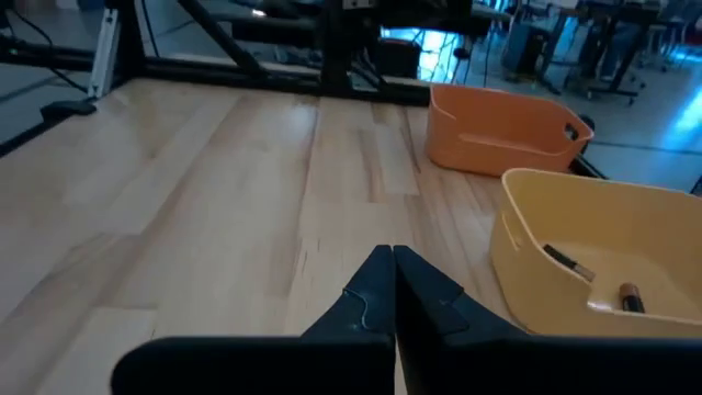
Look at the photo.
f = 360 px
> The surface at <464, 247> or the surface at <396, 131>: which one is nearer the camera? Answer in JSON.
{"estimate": "surface at <464, 247>"}
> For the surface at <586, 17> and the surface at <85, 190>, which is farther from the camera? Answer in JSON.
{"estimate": "surface at <586, 17>"}
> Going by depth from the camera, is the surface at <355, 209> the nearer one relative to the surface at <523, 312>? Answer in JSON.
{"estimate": false}
